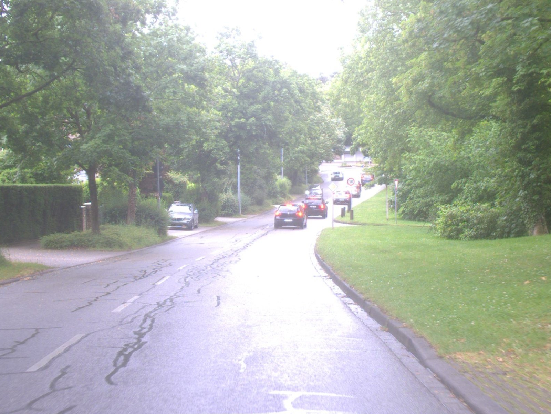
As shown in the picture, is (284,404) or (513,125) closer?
(284,404)

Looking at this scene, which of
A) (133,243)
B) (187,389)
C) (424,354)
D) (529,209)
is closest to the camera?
(187,389)

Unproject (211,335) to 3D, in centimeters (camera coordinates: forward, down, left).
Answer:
(1339, 145, 73)

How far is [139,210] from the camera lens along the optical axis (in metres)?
54.5

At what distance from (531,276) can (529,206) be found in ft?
85.8

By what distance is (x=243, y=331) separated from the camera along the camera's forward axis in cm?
1388

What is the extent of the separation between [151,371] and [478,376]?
9.42 ft

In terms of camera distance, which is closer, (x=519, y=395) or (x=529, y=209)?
(x=519, y=395)

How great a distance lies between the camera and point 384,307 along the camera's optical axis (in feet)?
52.7

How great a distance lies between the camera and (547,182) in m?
36.8

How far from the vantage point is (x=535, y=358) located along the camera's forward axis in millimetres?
10817

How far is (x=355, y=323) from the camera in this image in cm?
1503

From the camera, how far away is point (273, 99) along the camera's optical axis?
76.3 m

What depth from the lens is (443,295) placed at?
15.6 metres

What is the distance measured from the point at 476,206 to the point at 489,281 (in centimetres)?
2973

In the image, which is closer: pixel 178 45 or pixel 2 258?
pixel 2 258

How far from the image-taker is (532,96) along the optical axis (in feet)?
121

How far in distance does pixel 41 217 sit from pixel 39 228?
0.62 meters

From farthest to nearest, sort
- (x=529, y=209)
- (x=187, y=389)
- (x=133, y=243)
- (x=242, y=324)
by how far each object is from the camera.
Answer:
(x=133, y=243)
(x=529, y=209)
(x=242, y=324)
(x=187, y=389)

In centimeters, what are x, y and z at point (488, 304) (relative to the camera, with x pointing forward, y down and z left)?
(1393, 114, -251)

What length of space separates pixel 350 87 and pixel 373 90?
1378mm

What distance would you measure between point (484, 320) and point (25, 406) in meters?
5.78

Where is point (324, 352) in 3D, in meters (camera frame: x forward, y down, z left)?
(11.98, 1.46, -0.50)
